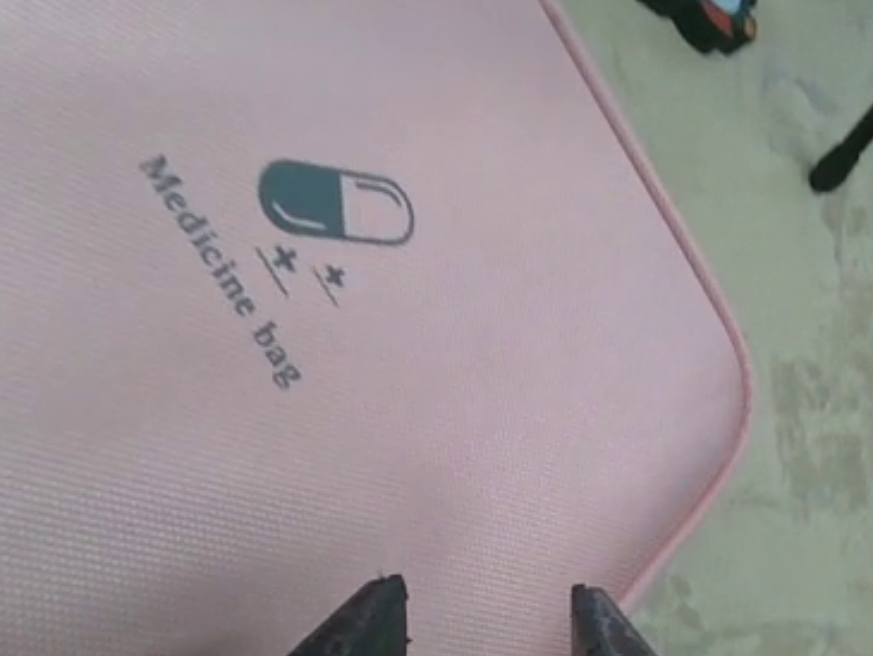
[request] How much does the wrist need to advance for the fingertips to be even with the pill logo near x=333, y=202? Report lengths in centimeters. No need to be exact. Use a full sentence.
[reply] Along the gripper's pointing direction, the pill logo near x=333, y=202 lies ahead of the fingertips by 10 centimeters.
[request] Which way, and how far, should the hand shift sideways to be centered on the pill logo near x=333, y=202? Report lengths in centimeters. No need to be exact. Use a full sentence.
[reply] Relative to the jaws, the side-to-side position of the pill logo near x=333, y=202 is 4 centimeters to the left.
